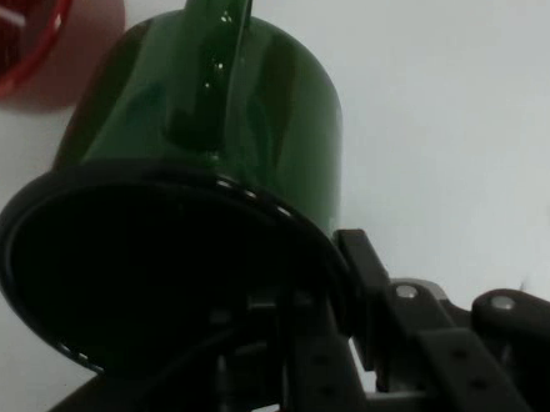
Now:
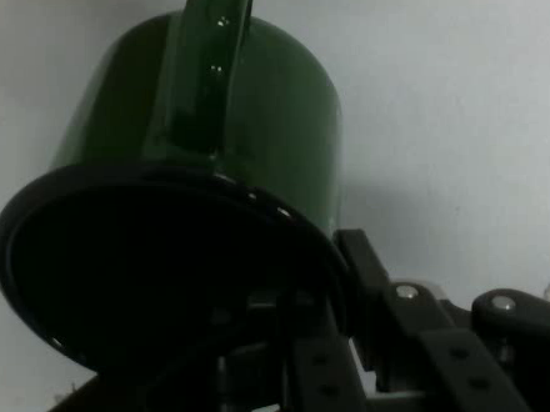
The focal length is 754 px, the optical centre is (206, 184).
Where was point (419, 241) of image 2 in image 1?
hidden
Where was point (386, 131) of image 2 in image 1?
hidden
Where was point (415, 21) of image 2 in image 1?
[362, 165]
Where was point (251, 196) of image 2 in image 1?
moved
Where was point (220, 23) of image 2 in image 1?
moved
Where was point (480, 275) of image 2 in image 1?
hidden
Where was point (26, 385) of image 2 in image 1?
out of view
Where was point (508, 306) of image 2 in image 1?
on the gripper
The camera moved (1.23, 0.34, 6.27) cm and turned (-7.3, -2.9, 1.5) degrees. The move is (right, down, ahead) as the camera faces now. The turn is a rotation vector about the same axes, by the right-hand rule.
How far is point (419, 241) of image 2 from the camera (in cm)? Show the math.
Match in image 1: hidden, so can't triangulate
Depth by eye ≈ 26.0 cm
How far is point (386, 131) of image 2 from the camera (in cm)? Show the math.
Match in image 1: hidden, so can't triangulate
Depth by eye ≈ 25.8 cm
